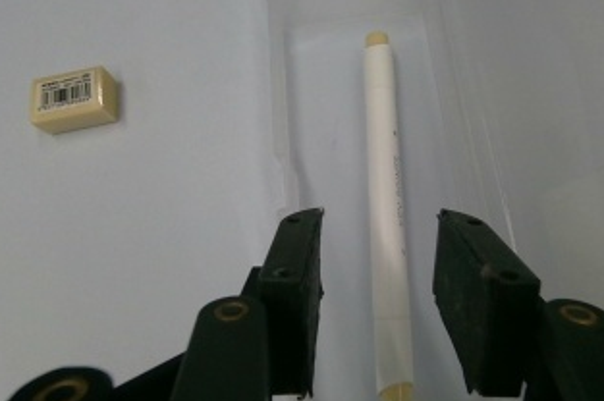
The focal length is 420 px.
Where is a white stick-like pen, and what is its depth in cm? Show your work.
Position in the image: (390, 278)
Opposite edges: (371, 220), (404, 218)
Apparent span = sqrt((404 - 371)^2 + (220 - 218)^2) = 33 px
Physical span ≈ 1.3 cm
Distance = focal length * physical span / apparent span = 420 * 1.3 / 33 = 16.5 cm
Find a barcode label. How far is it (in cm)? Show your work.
Position in the image: (62, 91)
Opposite edges: (40, 97), (93, 85)
Apparent span = sqrt((93 - 40)^2 + (97 - 85)^2) = 54 px
Physical span ≈ 2.4 cm
Distance = focal length * physical span / apparent span = 420 * 2.4 / 54 = 18.7 cm
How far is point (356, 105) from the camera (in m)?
0.184
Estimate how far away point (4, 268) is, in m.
0.176
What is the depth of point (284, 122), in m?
0.185
